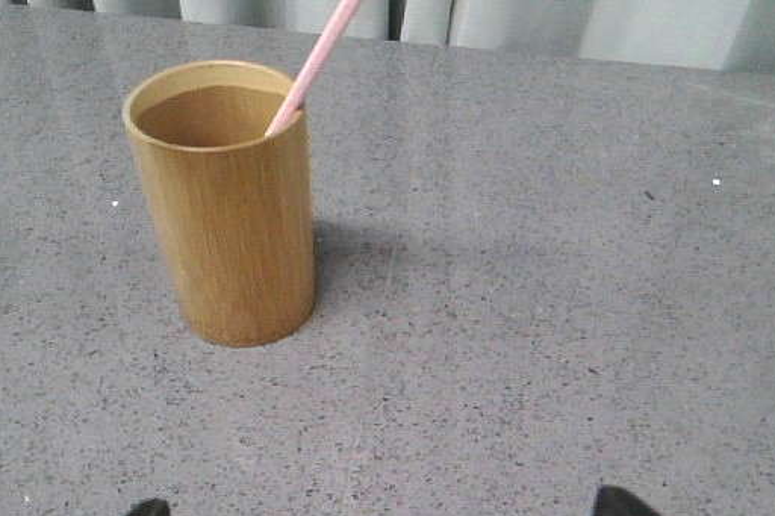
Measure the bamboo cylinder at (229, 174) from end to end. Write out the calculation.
Actual size ≈ 14.6 cm
Edges: (199, 63), (276, 340)
Size in pixels = √((276 − 199)² + (340 − 63)²) = 288 px
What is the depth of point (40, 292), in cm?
44.1
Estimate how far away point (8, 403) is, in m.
0.39
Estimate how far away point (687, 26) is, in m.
0.63
